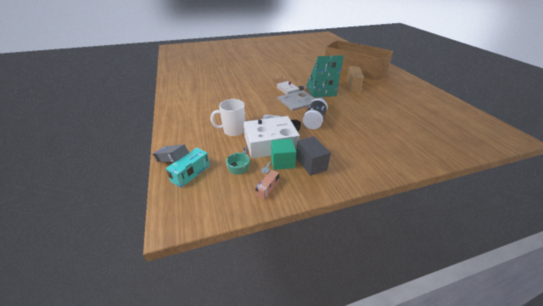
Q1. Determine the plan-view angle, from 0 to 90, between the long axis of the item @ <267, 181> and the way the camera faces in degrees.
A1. 31 deg

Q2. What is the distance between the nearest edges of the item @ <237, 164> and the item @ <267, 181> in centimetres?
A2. 7 cm

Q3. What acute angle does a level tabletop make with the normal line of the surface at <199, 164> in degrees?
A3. 1 deg

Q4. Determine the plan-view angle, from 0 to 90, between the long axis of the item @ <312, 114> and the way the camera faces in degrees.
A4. 20 deg

